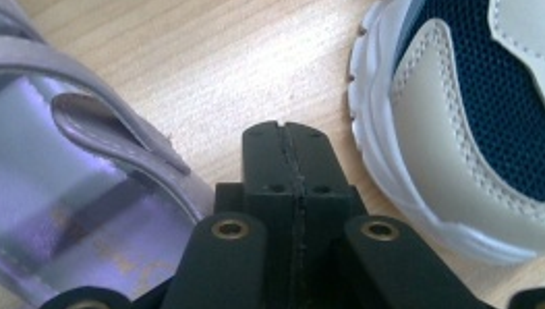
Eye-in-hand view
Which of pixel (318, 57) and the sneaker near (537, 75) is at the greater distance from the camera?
pixel (318, 57)
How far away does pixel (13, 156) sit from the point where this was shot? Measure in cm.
13
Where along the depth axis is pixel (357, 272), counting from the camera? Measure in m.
0.07
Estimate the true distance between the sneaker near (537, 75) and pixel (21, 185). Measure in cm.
15
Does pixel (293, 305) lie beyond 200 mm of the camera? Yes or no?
No.
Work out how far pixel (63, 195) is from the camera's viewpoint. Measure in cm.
14
